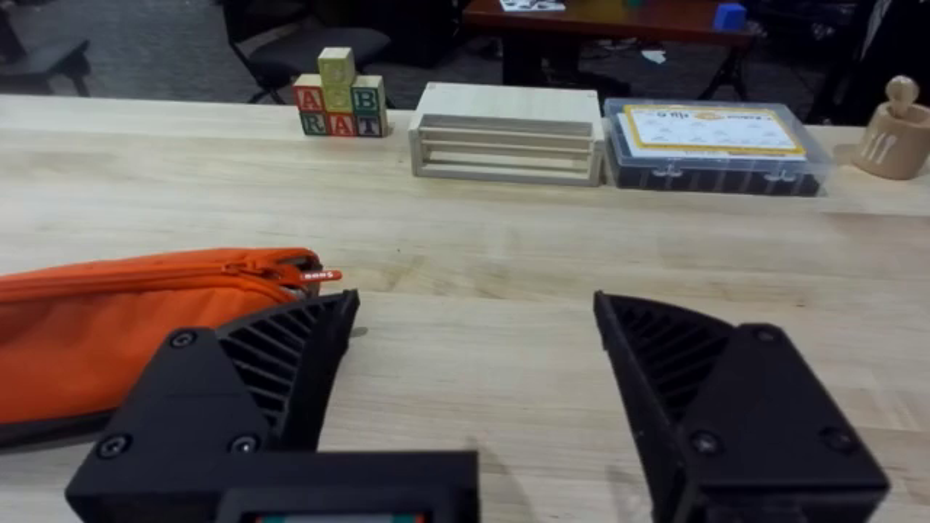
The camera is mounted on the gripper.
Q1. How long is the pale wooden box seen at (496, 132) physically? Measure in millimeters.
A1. I'd put the pale wooden box seen at (496, 132) at 182 millimeters.

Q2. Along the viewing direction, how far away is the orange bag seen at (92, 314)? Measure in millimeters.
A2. The orange bag seen at (92, 314) sits about 290 millimeters away.

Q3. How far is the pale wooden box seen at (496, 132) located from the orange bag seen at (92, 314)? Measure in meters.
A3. About 0.364 meters apart.

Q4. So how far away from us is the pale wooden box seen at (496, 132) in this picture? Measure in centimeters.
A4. That's 52.5 centimeters.

